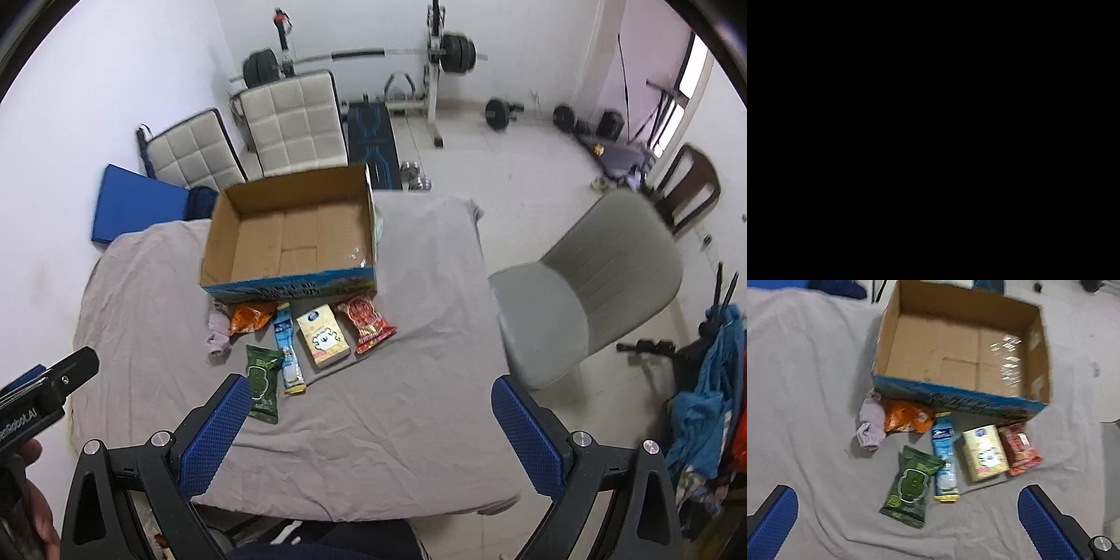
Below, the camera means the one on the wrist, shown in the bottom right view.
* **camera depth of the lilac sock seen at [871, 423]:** 17.9 inches
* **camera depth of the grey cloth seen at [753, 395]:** 19.2 inches
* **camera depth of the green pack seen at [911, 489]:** 16.9 inches
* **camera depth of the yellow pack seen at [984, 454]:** 17.3 inches
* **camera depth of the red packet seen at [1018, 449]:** 17.9 inches
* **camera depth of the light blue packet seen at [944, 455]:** 18.0 inches
